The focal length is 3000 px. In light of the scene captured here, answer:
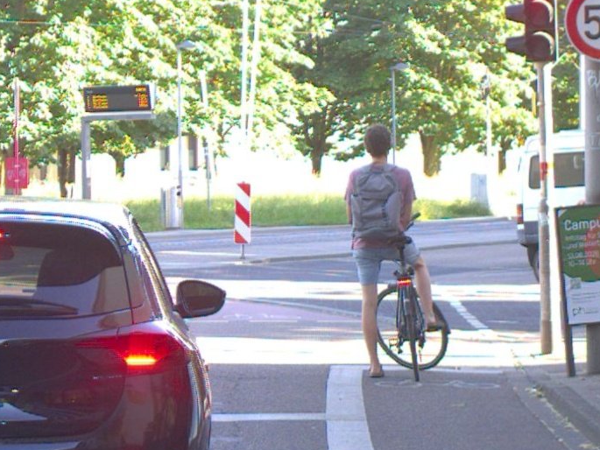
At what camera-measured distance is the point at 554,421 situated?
61.3ft

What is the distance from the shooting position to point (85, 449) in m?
9.71

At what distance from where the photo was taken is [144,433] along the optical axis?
384 inches

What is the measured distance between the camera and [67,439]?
972 centimetres

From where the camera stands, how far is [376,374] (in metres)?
22.7

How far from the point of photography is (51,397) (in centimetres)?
989

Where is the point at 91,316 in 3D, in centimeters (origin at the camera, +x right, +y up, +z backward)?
(-69, -30, -986)

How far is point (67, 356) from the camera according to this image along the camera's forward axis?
9652mm

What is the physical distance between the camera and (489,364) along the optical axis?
24402 mm

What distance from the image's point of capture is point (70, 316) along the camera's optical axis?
983 cm

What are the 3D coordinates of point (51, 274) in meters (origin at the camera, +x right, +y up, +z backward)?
(-0.82, -0.16, -9.91)

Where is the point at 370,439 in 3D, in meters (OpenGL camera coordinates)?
(0.40, -1.23, -17.35)
